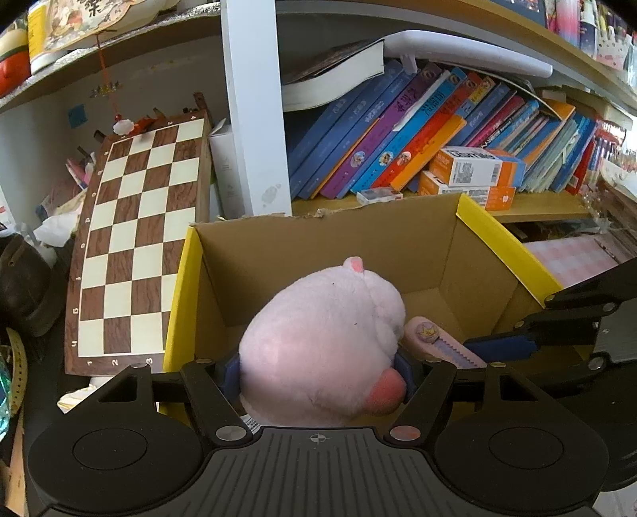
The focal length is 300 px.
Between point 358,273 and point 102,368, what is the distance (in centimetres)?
21.9

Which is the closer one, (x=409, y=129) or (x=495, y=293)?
(x=495, y=293)

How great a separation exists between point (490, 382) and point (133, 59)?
24.97 inches

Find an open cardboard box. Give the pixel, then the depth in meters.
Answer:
[319, 247], 0.243 meters

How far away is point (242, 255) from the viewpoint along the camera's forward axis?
230mm

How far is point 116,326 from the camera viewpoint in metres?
0.202

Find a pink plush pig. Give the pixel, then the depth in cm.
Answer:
(323,350), 10.6 cm

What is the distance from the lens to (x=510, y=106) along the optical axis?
12.69 inches

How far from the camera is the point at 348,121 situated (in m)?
0.326

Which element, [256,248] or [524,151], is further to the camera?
[524,151]

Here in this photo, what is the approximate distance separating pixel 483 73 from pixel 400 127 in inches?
6.44

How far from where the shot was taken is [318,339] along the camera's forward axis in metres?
0.108

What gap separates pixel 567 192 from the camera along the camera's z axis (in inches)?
18.06

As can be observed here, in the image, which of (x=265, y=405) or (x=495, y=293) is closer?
(x=265, y=405)

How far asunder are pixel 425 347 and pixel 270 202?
0.639 ft

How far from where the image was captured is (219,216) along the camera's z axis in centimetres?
37.1

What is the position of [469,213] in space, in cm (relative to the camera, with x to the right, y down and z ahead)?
(12.9, -5.3, 23.0)

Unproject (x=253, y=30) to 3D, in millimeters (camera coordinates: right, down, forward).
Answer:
(-52, -194, 173)

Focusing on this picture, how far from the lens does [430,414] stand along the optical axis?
0.065 metres

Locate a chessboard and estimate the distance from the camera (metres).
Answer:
[135,239], 0.230 metres
